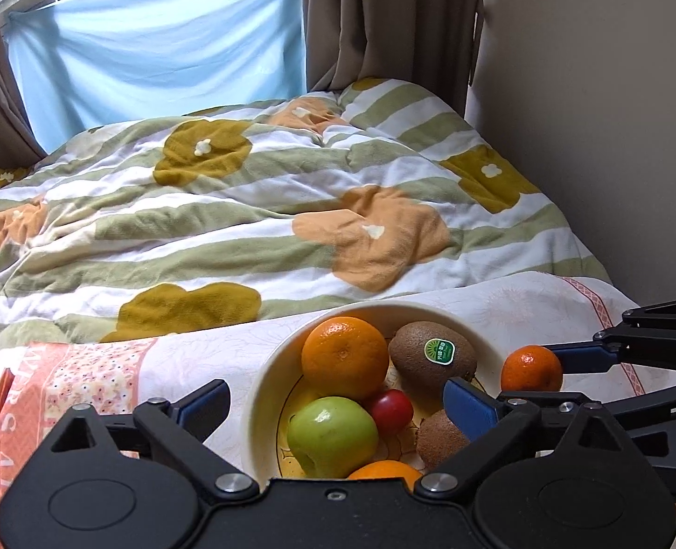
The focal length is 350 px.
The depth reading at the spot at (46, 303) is 0.526 meters.
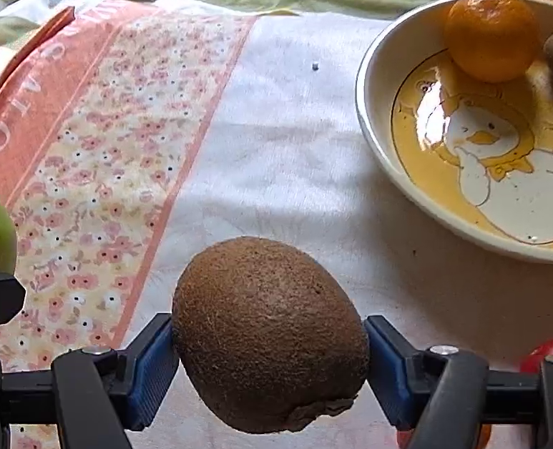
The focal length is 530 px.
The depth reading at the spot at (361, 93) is 0.271 meters.
